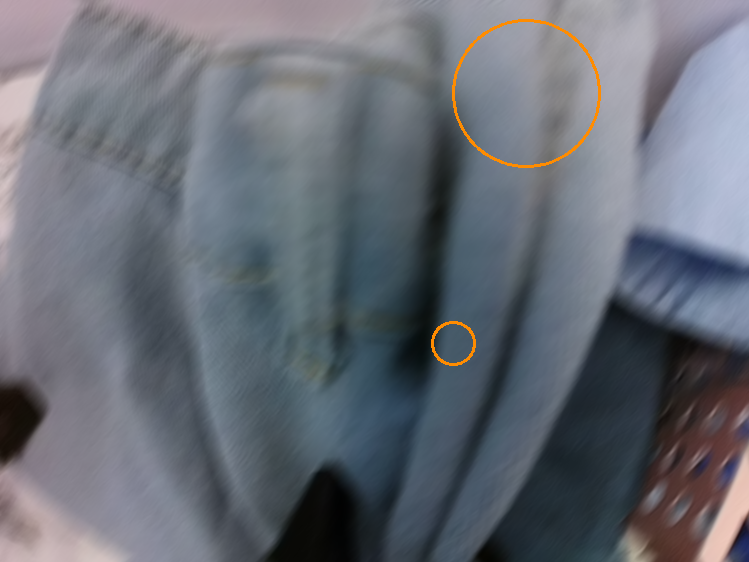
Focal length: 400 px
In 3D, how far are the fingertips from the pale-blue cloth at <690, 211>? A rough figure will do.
11 cm

